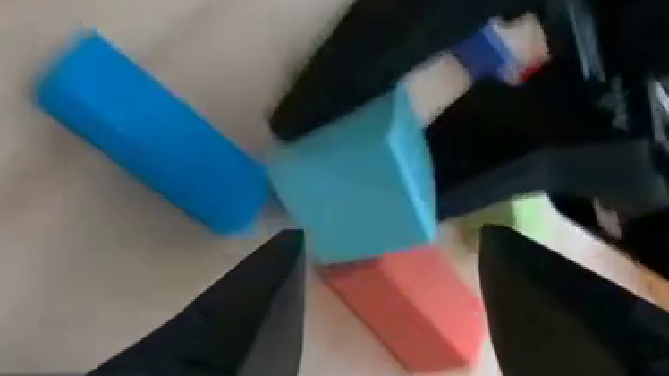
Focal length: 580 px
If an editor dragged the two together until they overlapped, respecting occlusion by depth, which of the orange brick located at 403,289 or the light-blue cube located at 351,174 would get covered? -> the orange brick
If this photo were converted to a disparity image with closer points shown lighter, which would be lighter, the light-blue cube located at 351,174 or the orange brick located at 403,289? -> the light-blue cube
